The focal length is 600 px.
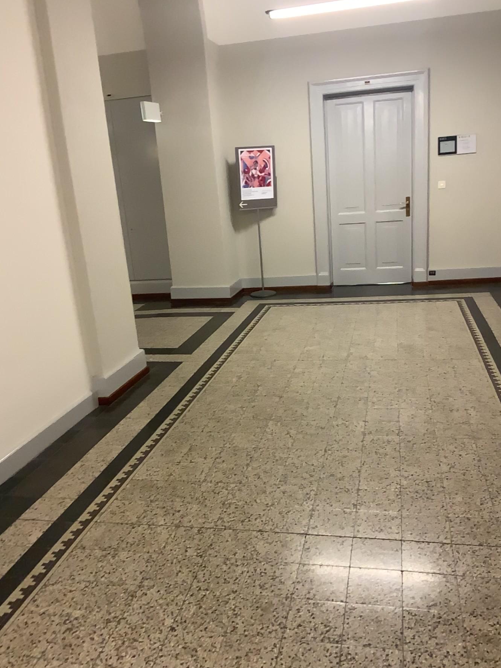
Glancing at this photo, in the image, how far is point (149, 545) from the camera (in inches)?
103

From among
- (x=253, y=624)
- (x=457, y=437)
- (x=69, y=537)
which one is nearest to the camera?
(x=253, y=624)

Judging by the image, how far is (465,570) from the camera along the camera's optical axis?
7.49ft

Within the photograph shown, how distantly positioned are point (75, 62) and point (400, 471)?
3324 millimetres

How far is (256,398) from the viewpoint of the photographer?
4.17 metres

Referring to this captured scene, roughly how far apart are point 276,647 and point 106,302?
2.91 metres

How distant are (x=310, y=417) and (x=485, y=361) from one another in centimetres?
160

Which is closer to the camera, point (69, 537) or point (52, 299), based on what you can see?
point (69, 537)

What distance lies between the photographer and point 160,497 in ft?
9.84

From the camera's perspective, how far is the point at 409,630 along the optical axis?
203 centimetres

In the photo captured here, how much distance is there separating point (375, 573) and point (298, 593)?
1.02 feet

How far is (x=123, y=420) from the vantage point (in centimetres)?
399

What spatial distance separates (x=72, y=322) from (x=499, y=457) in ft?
9.06

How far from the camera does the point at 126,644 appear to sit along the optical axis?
2074 millimetres

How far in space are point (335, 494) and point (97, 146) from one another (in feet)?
9.59

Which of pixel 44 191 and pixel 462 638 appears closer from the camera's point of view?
pixel 462 638

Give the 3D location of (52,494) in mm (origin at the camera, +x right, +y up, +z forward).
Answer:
(-1015, -824, 3099)

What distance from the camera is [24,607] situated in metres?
2.29

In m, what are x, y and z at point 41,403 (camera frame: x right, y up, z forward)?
(-1.28, -0.43, 3.70)

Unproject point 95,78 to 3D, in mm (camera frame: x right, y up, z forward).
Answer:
(-1087, 1786, 4220)

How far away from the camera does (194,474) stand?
321 cm

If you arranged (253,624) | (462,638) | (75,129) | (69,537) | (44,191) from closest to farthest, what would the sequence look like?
(462,638), (253,624), (69,537), (44,191), (75,129)
